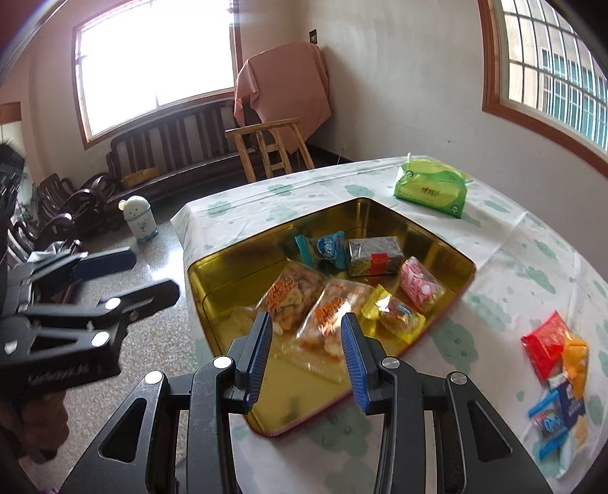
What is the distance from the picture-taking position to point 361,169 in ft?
1.702

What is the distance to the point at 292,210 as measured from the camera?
38.1 centimetres

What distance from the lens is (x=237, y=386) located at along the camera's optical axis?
0.071 metres

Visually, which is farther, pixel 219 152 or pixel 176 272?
pixel 219 152

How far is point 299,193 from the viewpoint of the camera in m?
0.426

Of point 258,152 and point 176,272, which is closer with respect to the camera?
point 176,272

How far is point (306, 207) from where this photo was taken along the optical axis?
0.386 m

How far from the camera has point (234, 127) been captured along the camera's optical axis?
2.254 metres

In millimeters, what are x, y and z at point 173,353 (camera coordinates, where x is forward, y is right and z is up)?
(827, -563, -411)

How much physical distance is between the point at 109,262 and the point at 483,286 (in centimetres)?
38.8

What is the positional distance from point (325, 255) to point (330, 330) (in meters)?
0.095

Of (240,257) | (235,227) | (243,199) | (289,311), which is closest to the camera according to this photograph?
(289,311)

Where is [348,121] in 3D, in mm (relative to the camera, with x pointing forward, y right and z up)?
(1829, 393, 1225)

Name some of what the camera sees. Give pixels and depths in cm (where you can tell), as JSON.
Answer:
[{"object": "green tissue pack", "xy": [431, 188], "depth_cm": 34.7}, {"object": "gold tin", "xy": [213, 281], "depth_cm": 23.8}, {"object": "red packet", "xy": [543, 346]}]

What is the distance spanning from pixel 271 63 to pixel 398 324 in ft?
7.354

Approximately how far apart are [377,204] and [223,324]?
0.228 m

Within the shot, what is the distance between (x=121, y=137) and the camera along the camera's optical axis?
66.69 inches

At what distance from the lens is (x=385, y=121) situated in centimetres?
145.6
